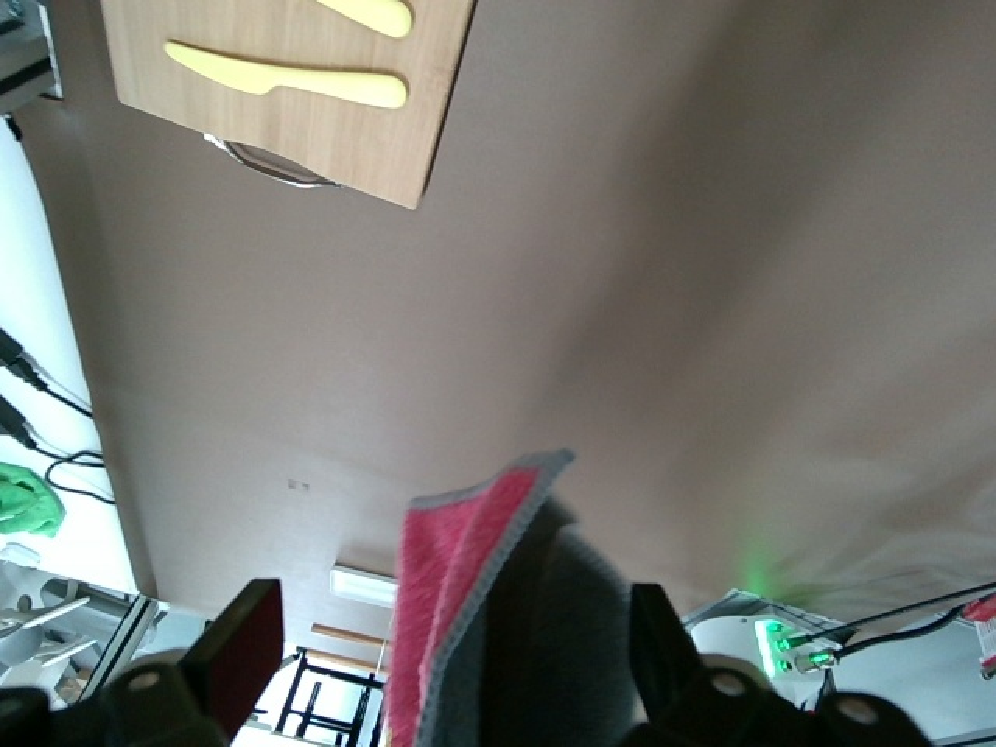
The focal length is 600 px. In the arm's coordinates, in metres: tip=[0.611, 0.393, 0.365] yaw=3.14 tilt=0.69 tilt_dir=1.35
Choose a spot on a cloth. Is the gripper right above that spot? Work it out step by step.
Cloth: pixel (467, 623)
Going straight down, the gripper lands at: (482, 498)
Error right in the picture ≈ 0.006 m (measured parallel to the ground, though from here the point appears left of the landing spot)
Error up in the picture ≈ 0.022 m (measured parallel to the ground, though from here the point appears below the landing spot)
Picture right, in the arm's axes = (cos(yaw), sin(yaw)) = (cos(3.14), sin(3.14)) = (-1.000, 0.002)
Picture up, in the arm's axes = (-sin(yaw), cos(yaw)) = (-0.002, -1.000)
Move = error right × picture right + error up × picture up = 0.006 × (-1.000, 0.002) + 0.022 × (-0.002, -1.000) = (-0.006, -0.022) m
Target = tip + move = (0.611, 0.393) + (-0.006, -0.022) = (0.605, 0.371) m
Distance to move = √((-0.006)² + (-0.022)²) = 0.023 m
Lined up (within 0.02 m)? 0.023 ≥ 0.02, so no
